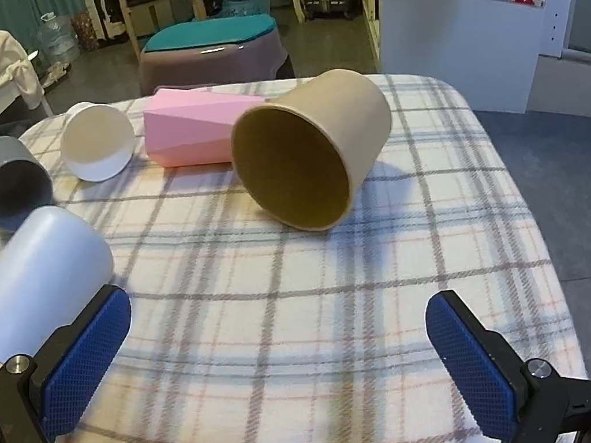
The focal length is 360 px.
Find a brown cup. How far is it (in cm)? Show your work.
Location: (309, 152)
Edge pixels: (247, 191), (391, 114)
Size in the image = sqrt((391 - 247)**2 + (191 - 114)**2) = 163 px
Actual size ~ 11.3 cm
Depth = focal length * actual size / size in the image = 360 * 11.3 / 163 = 25.0 cm
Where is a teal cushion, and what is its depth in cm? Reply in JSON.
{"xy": [213, 32], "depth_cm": 72.4}
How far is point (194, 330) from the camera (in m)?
0.188
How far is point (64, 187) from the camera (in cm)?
30.8
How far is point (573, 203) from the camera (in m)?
0.821
